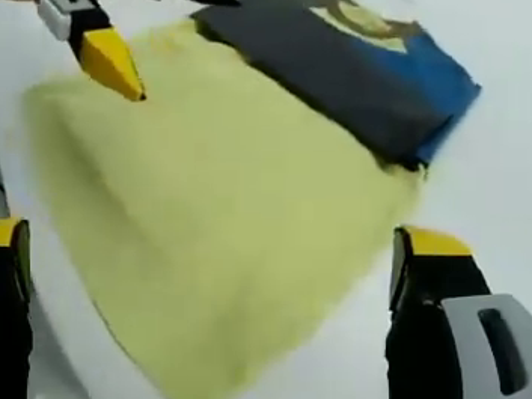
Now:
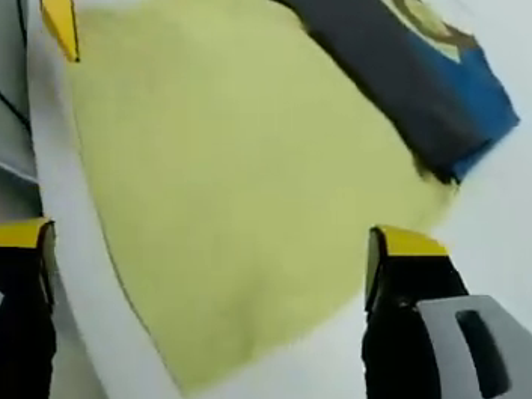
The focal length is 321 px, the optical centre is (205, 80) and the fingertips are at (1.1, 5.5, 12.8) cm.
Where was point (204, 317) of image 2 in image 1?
[193, 342]
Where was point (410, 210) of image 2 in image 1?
[379, 204]
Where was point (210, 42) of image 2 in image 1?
[157, 92]
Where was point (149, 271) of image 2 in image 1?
[130, 306]
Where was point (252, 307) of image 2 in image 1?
[241, 325]
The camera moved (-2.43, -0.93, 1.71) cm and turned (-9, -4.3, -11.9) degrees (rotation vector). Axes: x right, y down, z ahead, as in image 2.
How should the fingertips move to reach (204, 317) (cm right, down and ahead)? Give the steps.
Same point in image 1: (193, 342)
Lens distortion: too large to triangulate
Estimated depth ≈ 14.9 cm
Right of the camera ≈ -0.1 cm
Down from the camera ≈ 13.8 cm
Offset = (right, down, depth) - fingertips = (-0.1, 13.8, 14.9) - (1.1, 5.5, 12.8) = (-1.2, 8.3, 2.1) cm
Between the fingers? no
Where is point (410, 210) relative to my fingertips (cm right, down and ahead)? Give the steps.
Same point in image 1: (379, 204)
Lens distortion: too large to triangulate
Estimated depth ≈ 18.3 cm
Right of the camera ≈ 14.8 cm
Down from the camera ≈ 9.3 cm
Offset = (right, down, depth) - fingertips = (14.8, 9.3, 18.3) - (1.1, 5.5, 12.8) = (13.7, 3.8, 5.5) cm
Between the fingers? no
